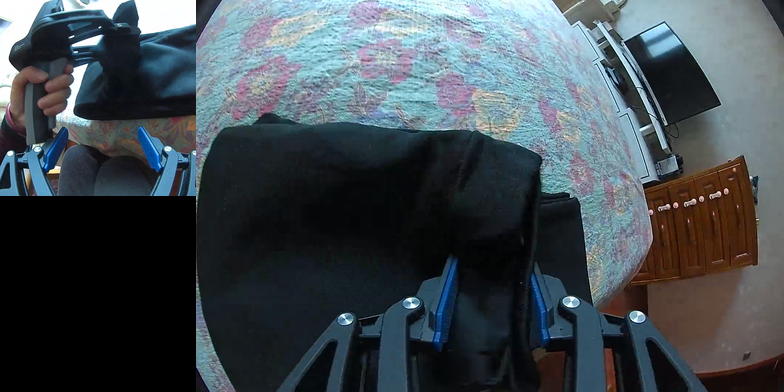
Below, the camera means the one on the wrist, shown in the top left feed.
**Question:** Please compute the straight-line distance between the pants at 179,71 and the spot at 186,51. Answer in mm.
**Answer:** 42 mm

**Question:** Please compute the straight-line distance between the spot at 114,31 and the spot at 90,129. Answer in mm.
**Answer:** 243 mm

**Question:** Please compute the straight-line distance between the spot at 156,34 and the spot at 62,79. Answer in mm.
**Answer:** 210 mm

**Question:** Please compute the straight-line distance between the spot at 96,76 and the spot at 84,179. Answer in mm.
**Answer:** 266 mm

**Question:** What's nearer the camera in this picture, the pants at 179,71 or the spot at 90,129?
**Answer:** the pants at 179,71

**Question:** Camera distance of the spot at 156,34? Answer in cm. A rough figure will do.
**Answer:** 17 cm

